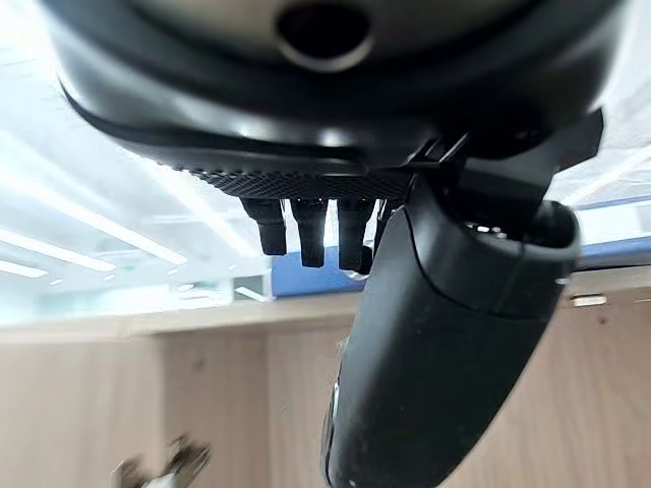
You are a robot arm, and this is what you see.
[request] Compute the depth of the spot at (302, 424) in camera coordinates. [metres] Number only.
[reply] 0.460
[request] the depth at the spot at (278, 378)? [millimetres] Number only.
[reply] 465
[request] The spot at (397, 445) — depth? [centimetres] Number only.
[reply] 7.4
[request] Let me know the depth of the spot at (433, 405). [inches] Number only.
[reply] 2.6
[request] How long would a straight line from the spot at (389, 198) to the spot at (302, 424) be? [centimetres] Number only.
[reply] 46.1
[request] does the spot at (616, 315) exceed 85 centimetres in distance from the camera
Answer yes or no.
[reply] No
